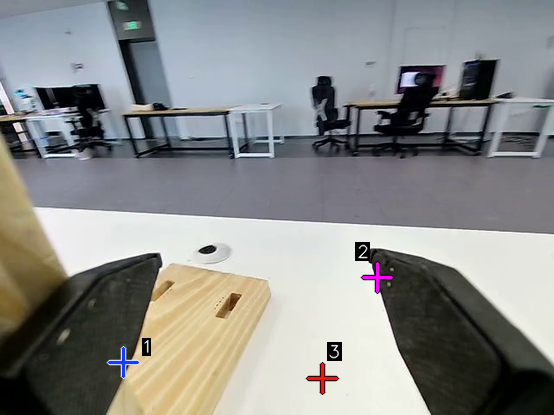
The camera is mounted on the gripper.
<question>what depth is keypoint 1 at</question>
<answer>7.4 centimeters</answer>
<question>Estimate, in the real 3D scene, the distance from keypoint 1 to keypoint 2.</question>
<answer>8.5 centimeters</answer>
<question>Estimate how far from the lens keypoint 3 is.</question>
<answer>22.7 centimeters</answer>
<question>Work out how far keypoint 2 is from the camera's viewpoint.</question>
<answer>9.5 centimeters</answer>
